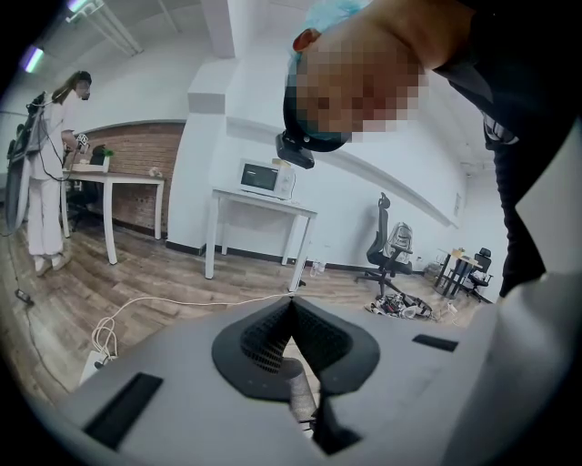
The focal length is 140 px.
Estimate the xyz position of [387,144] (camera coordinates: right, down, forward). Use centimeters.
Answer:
(132.6, -117.9, 143.7)

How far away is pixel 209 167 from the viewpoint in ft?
3.782

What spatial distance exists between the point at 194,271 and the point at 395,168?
2675 millimetres

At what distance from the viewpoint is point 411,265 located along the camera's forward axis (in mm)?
1326

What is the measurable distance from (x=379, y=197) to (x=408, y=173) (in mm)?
657

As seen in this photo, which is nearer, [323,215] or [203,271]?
[203,271]

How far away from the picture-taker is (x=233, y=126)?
1.218 metres

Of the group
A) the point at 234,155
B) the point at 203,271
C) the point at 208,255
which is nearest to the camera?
the point at 208,255

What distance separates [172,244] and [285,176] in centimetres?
140.8

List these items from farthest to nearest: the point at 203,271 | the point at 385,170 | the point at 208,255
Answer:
the point at 385,170
the point at 203,271
the point at 208,255

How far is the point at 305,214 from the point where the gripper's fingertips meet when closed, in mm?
938

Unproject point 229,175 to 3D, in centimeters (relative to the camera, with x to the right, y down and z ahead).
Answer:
(-64.6, -60.6, 135.1)

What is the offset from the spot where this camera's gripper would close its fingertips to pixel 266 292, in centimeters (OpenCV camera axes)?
(-20.2, 46.9, 99.4)

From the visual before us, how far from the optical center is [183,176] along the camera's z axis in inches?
43.86

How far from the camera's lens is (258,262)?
157.7cm

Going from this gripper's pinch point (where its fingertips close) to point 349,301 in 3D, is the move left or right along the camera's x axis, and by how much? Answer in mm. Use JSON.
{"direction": "right", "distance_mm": 585}

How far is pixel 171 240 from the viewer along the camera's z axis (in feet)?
4.065

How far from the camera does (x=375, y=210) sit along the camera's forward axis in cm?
178.2

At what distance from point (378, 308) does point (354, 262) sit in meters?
0.904

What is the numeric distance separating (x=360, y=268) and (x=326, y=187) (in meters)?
1.350

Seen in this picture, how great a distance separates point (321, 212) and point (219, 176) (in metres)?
1.239

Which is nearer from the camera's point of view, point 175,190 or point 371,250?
point 175,190

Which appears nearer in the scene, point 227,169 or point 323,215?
point 227,169

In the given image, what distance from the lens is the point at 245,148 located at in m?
1.311

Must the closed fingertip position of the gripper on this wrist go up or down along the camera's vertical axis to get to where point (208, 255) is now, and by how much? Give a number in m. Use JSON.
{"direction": "down", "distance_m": 0.139}

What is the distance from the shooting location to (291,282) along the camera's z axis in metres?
1.169

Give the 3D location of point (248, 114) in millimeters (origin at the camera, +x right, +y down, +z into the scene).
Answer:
(-413, -1184, 1107)
